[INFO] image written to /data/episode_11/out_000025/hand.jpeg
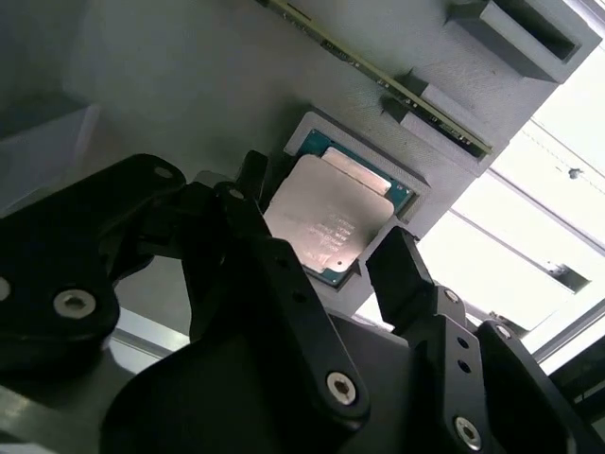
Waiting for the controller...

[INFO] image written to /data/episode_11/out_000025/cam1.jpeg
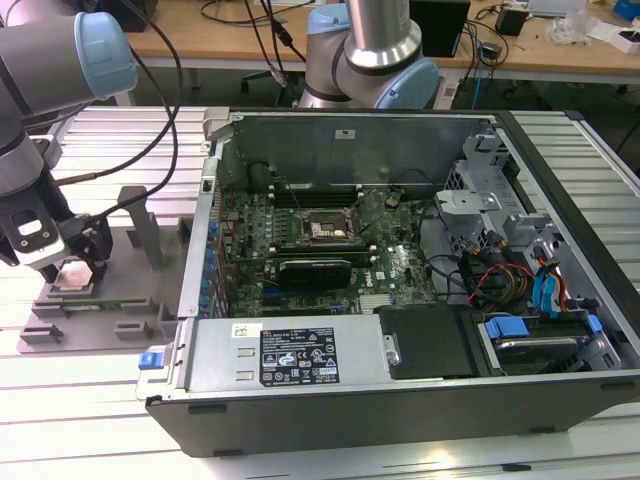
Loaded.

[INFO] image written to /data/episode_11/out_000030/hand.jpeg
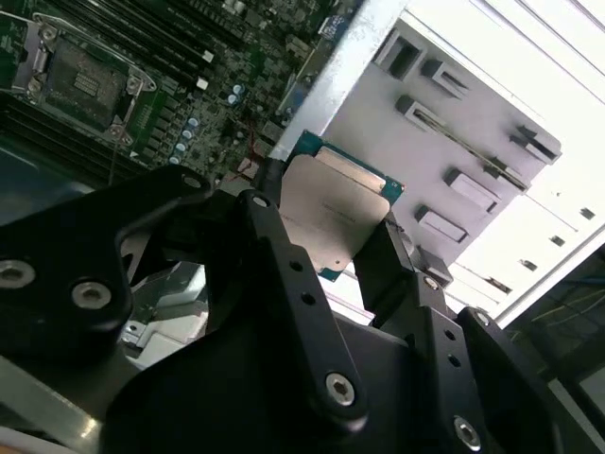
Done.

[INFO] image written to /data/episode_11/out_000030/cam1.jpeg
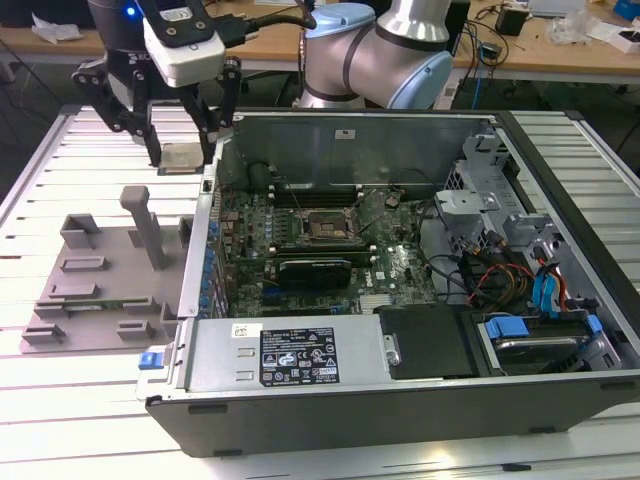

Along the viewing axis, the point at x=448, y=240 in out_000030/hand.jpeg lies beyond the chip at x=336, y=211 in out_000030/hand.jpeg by 10.0 inches.
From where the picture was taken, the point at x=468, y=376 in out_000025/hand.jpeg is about 3.2 inches away.
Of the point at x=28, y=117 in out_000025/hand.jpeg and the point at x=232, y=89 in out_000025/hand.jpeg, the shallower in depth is the point at x=28, y=117 in out_000025/hand.jpeg.
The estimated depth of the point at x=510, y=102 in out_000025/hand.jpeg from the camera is 5.5 inches.
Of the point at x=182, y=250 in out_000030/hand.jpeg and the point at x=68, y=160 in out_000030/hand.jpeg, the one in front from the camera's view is the point at x=182, y=250 in out_000030/hand.jpeg.
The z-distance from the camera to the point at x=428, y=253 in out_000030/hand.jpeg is 16.0 inches.
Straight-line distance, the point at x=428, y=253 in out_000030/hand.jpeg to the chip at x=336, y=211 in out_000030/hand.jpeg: 11.6 inches.
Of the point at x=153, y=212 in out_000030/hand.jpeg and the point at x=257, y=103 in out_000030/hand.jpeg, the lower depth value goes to the point at x=153, y=212 in out_000030/hand.jpeg.
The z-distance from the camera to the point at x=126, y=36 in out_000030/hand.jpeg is 11.8 inches.
